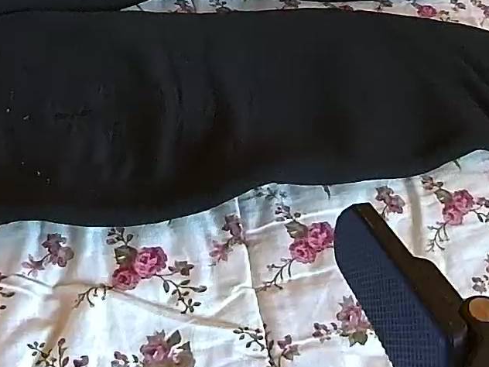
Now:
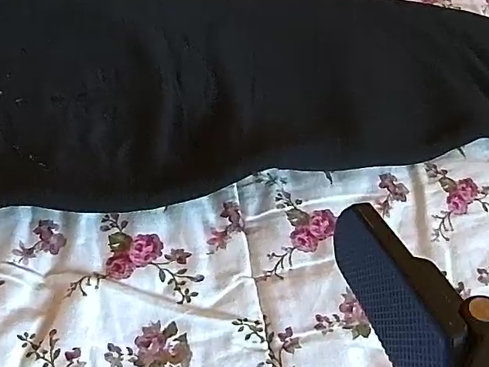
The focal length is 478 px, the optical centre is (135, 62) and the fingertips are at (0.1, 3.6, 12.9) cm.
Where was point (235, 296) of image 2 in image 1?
[236, 305]
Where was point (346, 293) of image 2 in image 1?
[343, 301]
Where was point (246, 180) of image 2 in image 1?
[247, 194]
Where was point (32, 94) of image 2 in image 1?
[36, 111]
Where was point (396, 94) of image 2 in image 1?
[391, 109]
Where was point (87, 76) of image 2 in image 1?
[89, 93]
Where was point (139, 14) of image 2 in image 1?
[140, 32]
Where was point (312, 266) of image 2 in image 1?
[310, 277]
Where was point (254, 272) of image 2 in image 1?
[255, 283]
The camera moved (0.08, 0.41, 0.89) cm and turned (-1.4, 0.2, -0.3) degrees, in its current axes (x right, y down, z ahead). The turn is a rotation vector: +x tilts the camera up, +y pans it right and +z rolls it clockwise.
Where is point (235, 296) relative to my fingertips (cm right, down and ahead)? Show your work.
Same point in image 1: (236, 305)
Lens distortion: too large to triangulate
Depth ≈ 19.5 cm
Right of the camera ≈ 4.6 cm
Down from the camera ≈ 10.6 cm
From the fingertips = (right, down, depth) - fingertips = (4.6, 10.6, 19.5) - (0.1, 3.6, 12.9) = (4.5, 7.0, 6.6) cm
Between the fingers? no
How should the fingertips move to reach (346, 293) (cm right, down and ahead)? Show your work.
Same point in image 1: (343, 301)
Lens distortion: too large to triangulate
Depth ≈ 19.0 cm
Right of the camera ≈ 9.9 cm
Down from the camera ≈ 10.9 cm
From the fingertips = (right, down, depth) - fingertips = (9.9, 10.9, 19.0) - (0.1, 3.6, 12.9) = (9.8, 7.3, 6.1) cm
Between the fingers? no
